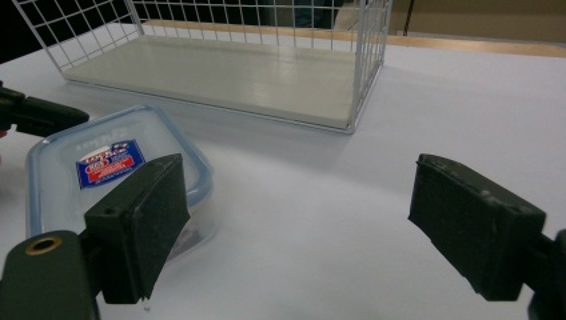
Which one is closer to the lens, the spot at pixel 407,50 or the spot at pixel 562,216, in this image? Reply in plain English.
The spot at pixel 562,216 is closer to the camera.
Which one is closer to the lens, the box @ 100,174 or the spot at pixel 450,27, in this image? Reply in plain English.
The box @ 100,174 is closer to the camera.
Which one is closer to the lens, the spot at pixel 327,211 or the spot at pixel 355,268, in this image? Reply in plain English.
The spot at pixel 355,268 is closer to the camera.
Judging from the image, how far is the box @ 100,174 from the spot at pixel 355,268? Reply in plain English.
Roughly 6.2 inches in a straight line.
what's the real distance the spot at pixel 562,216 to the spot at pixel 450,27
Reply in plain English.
57.4 inches
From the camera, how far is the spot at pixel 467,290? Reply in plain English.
5.8 inches from the camera.
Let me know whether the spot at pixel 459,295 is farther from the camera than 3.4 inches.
yes
